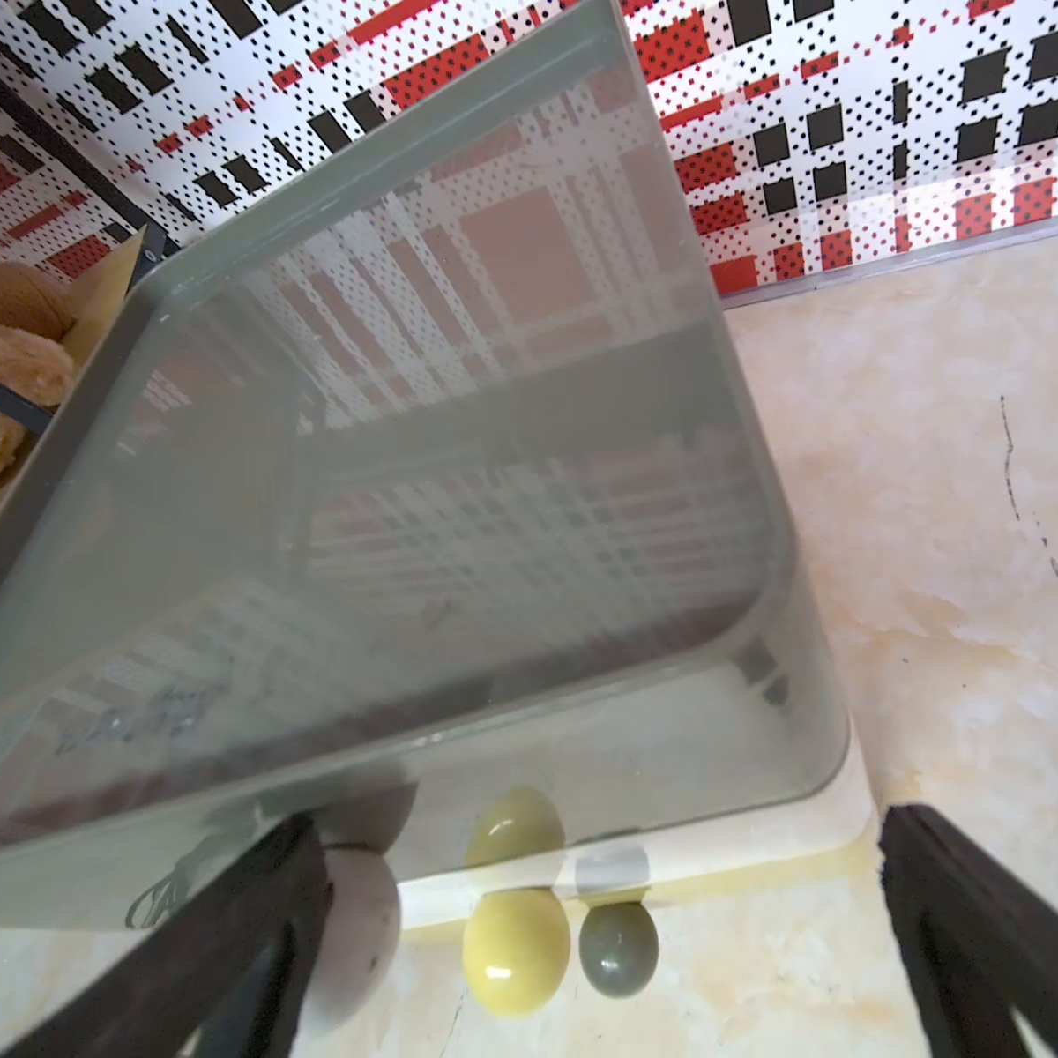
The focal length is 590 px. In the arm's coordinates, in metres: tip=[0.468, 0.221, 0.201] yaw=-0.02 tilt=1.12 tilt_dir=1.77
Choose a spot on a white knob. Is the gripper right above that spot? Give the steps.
White knob: at (361, 926)
Spot straight below the gripper: (791, 924)
Error right in the image ≈ -0.038 m
Error up in the image ≈ -0.010 m
Image right, in the arm's axes = (cos(yaw), sin(yaw)) = (cos(-0.02), sin(-0.02)) = (1.000, -0.020)
Image up, in the arm's axes = (-sin(yaw), cos(yaw)) = (0.020, 1.000)
Move = error right × image right + error up × image up = -0.038 × (1.000, -0.020) + (-0.010) × (0.020, 1.000) = (-0.038, -0.009) m
New position = tip + move = (0.468, 0.221) + (-0.038, -0.009) = (0.430, 0.212) m
Distance to move = √((-0.038)² + (-0.009)²) = 0.039 m
Lined up (within 0.02 m)? 0.039 ≥ 0.02, so no
